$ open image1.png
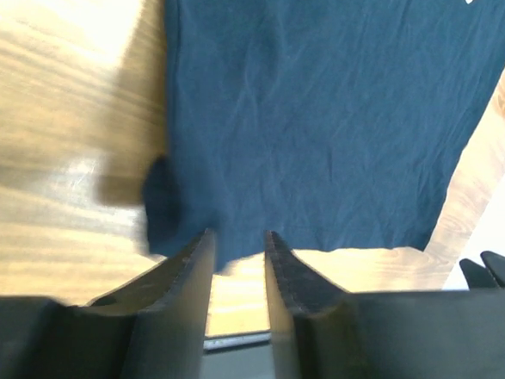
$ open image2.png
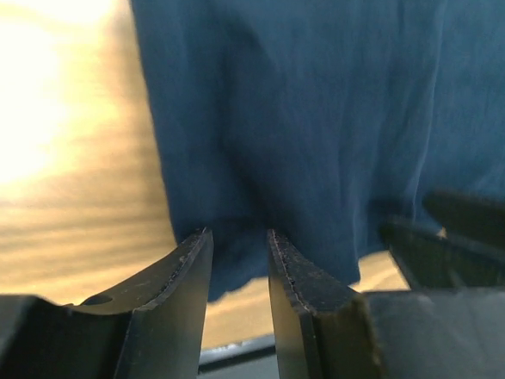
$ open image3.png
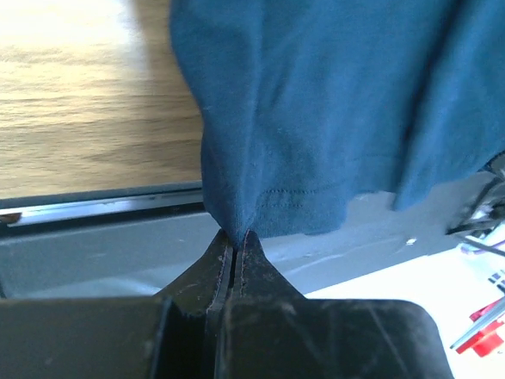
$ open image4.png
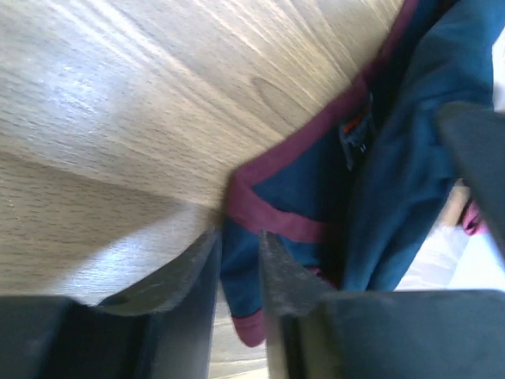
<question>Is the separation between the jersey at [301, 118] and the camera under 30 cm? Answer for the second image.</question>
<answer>Yep</answer>
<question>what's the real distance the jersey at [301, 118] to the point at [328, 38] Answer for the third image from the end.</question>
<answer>3.6 cm</answer>
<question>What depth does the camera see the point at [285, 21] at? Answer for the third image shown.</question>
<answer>13.1 cm</answer>
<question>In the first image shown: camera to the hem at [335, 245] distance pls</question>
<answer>37.0 cm</answer>
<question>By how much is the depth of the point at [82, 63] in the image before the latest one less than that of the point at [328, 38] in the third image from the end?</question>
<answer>3.6 cm</answer>
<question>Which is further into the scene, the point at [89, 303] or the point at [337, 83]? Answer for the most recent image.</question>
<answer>The point at [337, 83]</answer>
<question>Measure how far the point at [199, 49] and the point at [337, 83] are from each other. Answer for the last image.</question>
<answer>10.5 cm</answer>
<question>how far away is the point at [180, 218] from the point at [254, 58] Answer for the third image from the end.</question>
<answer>7.7 cm</answer>
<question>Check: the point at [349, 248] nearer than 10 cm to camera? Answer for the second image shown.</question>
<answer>Nope</answer>
